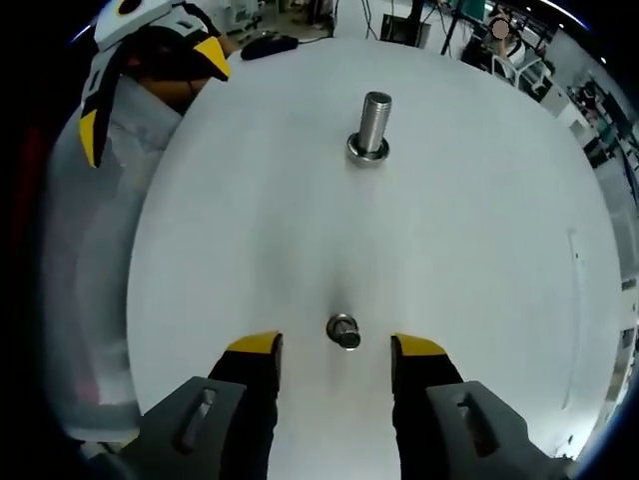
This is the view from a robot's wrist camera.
Pixel [423, 79] and pixel [501, 218] differ in depth, and the closer of them is pixel [501, 218].
The real-world distance between pixel [460, 256] and pixel [307, 76] is approximately 290 mm.
From the lens, pixel [168, 335] is about 131 mm away.
Pixel [460, 256] appears at a camera distance of 149 mm.
The estimated depth of pixel [436, 201] from the camera is 163 mm.
Between pixel [307, 76] and pixel [190, 163], the one closer to the camera is pixel [190, 163].
